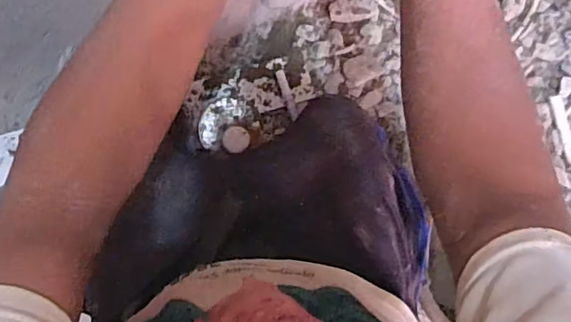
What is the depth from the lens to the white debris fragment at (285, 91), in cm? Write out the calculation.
Opposite edges: (277, 69), (296, 118)
Physical size across the line of sight ≈ 8.9 cm
Size in the image = √((296 − 277)² + (118 − 69)²) = 53 px
Focal length ≈ 550 px
Distance = focal length × physical size / size in the image = 550 × 8.9 / 53 = 92.4 cm
